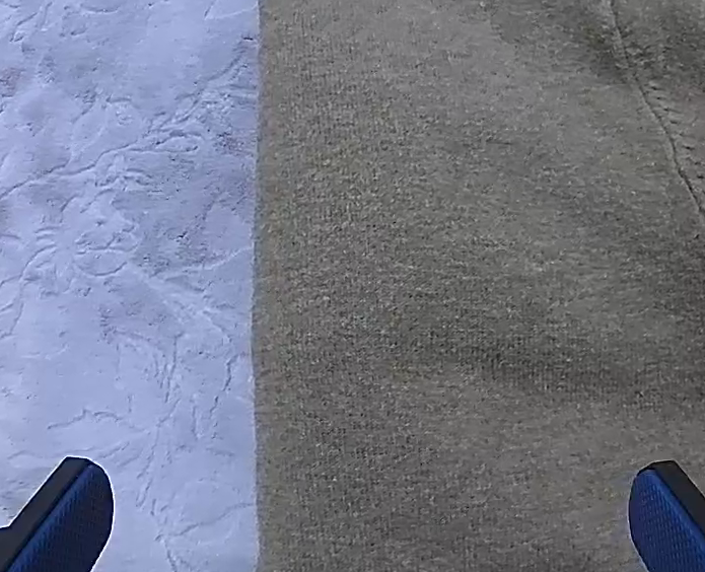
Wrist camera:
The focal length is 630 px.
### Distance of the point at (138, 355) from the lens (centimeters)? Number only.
25.5

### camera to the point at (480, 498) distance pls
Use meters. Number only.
0.191

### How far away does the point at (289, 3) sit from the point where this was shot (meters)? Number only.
0.247

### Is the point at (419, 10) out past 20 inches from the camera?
No.

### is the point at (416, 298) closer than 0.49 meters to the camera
Yes.

